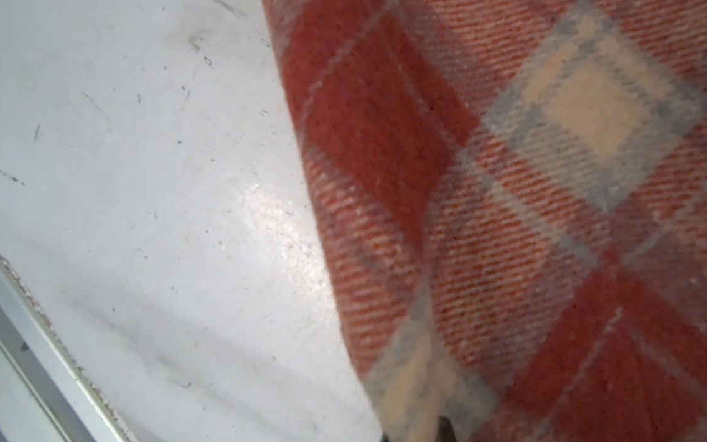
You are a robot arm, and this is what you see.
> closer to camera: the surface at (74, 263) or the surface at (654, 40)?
surface at (654, 40)
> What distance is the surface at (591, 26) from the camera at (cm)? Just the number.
9.7
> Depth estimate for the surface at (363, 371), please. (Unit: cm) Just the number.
8.5
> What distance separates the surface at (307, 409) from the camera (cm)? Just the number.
14.4
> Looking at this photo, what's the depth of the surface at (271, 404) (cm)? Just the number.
14.7
